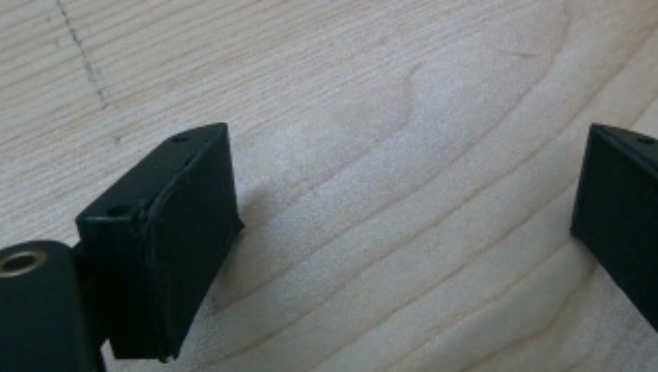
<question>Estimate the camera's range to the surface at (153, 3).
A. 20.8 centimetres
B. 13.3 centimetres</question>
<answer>B</answer>
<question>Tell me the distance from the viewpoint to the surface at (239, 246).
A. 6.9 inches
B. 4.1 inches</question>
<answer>B</answer>
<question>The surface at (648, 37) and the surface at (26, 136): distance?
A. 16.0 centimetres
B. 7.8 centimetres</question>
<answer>A</answer>
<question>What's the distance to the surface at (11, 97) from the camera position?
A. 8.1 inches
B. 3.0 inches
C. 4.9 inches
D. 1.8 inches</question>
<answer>C</answer>
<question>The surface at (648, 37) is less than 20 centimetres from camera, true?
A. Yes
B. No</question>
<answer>A</answer>
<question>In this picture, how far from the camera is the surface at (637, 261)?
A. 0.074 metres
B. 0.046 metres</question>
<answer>A</answer>
